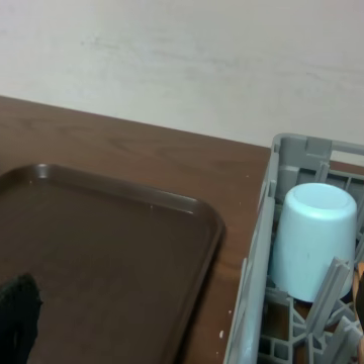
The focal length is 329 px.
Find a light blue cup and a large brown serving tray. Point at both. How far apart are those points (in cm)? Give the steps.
Light blue cup: at (312, 238), depth ≈ 25.9 cm
Large brown serving tray: at (72, 252), depth ≈ 33.9 cm
Difference in the image plane ≈ 22.1 cm
Depth difference = 33.9 - 25.9 = 8.0 cm
Distance = sqrt(difference in the image plane^2 + depth difference^2) = sqrt(22.1^2 + 8.0^2) = 23.5 cm
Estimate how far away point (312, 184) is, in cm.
29.0
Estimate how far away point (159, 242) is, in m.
0.364
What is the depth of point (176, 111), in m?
0.633
